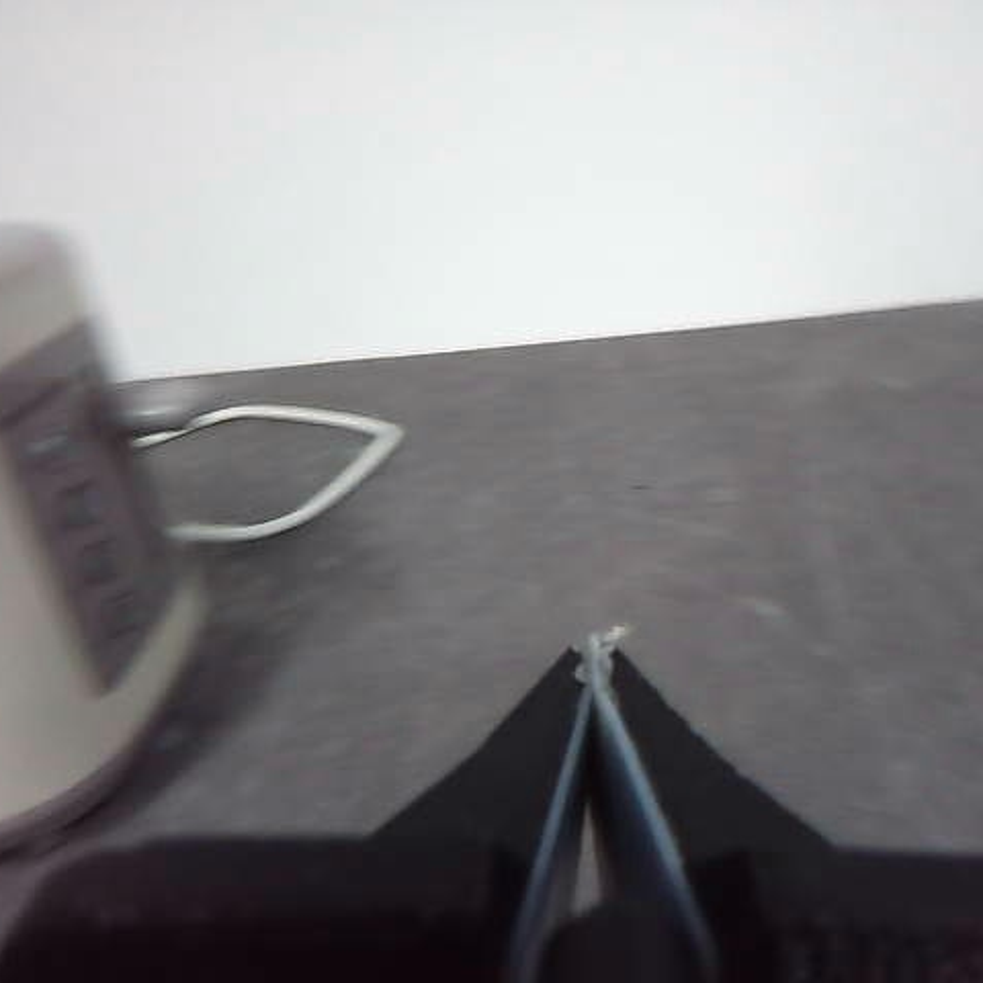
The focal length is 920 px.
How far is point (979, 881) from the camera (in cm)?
5.7
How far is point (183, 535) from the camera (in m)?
0.481
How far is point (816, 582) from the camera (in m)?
0.414
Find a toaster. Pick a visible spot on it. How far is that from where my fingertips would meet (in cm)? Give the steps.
Where the fingertips would meet: pixel (607, 666), depth ≈ 13.4 cm
Toaster: pixel (39, 531), depth ≈ 27.5 cm
Ahead = object depth - fingertip depth = 27.5 - 13.4 = 14.1 cm
Right of the fingertips ≈ -16.8 cm
Down from the fingertips ≈ -1.3 cm
Distance = √(ahead² + right² + down²) = √(14.1² + (-16.8)² + (-1.3)²) = 22.0 cm
